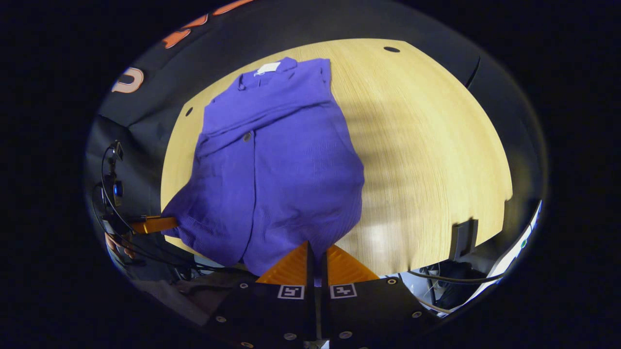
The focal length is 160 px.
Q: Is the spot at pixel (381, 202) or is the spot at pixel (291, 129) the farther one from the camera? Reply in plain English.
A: Comparing how far the spot at pixel (381, 202) and the spot at pixel (291, 129) are from the camera, the farther is the spot at pixel (291, 129).
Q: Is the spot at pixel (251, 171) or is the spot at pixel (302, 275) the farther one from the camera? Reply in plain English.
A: Comparing how far the spot at pixel (251, 171) and the spot at pixel (302, 275) are from the camera, the farther is the spot at pixel (251, 171).
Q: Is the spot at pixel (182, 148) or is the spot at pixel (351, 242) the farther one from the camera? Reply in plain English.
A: Comparing how far the spot at pixel (182, 148) and the spot at pixel (351, 242) are from the camera, the farther is the spot at pixel (182, 148).
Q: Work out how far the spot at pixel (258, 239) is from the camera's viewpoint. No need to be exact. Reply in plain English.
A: The estimated depth of the spot at pixel (258, 239) from the camera is 0.22 m.
